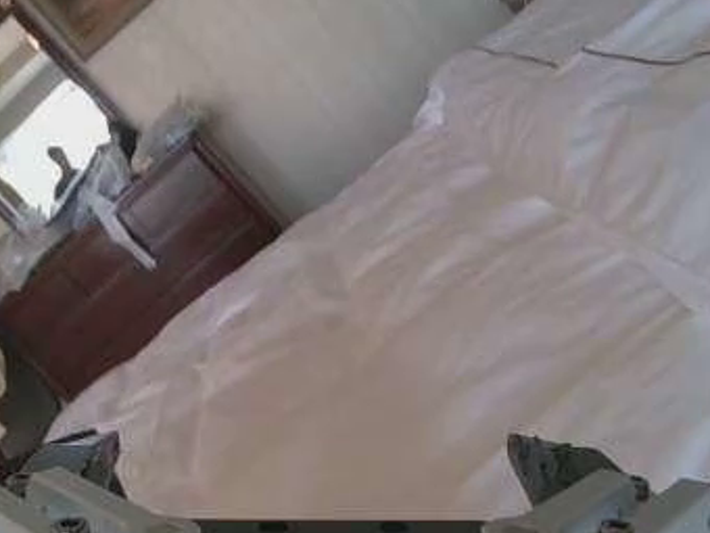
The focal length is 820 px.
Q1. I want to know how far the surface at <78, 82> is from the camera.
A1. 345.9 cm

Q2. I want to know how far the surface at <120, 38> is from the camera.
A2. 348.8 cm

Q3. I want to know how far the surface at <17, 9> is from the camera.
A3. 335.3 cm

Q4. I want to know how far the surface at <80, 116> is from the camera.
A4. 349.0 cm

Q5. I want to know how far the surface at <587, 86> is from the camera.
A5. 92.7 cm

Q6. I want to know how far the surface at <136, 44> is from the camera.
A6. 350.6 cm

